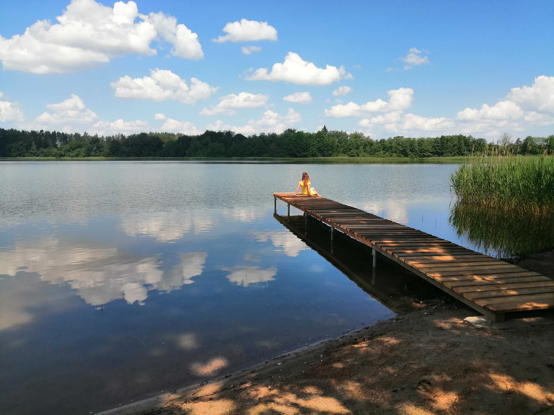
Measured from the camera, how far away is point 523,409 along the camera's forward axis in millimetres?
3217

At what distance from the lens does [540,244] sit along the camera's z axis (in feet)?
34.0

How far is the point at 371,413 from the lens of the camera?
11.2 feet

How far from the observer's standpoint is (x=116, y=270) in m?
8.98

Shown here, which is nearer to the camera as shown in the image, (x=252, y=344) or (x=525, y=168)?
(x=252, y=344)

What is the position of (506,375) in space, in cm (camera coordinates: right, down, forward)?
(201, 147, 370)

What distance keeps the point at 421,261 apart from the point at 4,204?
18.9m

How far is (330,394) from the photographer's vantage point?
3.81 meters

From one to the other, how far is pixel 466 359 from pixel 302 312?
292 cm

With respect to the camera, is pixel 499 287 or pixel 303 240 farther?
pixel 303 240

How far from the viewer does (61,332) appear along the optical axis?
19.7ft

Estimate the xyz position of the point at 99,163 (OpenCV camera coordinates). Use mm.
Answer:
(-30707, -7629, 72625)

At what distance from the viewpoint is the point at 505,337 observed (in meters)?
4.41

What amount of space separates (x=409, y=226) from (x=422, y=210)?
16.7ft

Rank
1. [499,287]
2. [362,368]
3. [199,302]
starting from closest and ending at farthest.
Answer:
[362,368] → [499,287] → [199,302]

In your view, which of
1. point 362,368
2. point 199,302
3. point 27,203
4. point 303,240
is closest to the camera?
point 362,368

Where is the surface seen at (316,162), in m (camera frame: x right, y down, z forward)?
(6.89, -7.90, 73.81)

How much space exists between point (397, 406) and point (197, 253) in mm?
7521

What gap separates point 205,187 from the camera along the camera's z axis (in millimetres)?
26938

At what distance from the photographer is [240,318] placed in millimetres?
6359

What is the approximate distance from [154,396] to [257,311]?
2484 mm

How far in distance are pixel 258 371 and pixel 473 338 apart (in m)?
2.36

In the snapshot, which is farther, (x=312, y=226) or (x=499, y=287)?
(x=312, y=226)
